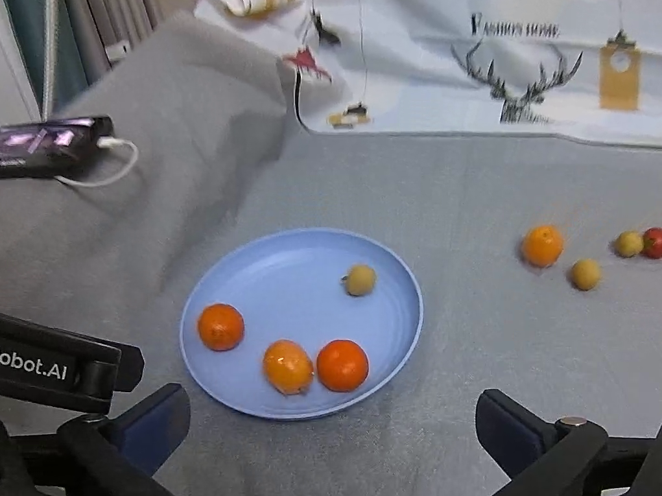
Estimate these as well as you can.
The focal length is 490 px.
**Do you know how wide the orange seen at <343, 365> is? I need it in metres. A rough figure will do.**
Just about 0.04 metres.

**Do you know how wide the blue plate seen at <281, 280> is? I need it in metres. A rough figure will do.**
Just about 0.20 metres.

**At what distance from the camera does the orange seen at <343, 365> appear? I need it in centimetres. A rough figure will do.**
About 34 centimetres from the camera.

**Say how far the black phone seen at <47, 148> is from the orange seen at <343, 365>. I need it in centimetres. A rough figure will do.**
Looks like 31 centimetres.

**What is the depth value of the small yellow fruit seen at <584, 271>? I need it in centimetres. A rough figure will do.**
About 39 centimetres.

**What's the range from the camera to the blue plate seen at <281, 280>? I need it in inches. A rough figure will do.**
Approximately 17 inches.

